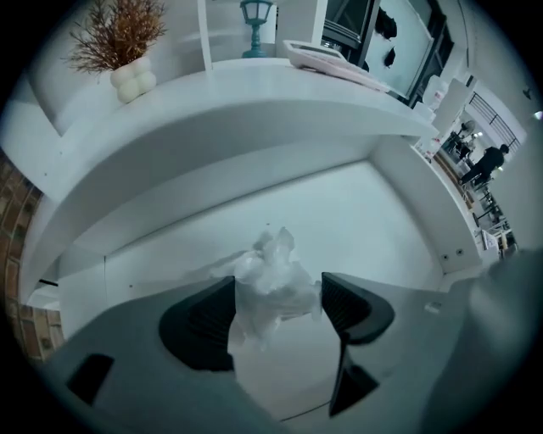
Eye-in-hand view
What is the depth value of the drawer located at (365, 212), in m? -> 0.165 m
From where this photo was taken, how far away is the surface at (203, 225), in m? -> 0.139 m
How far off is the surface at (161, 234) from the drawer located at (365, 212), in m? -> 0.278 m
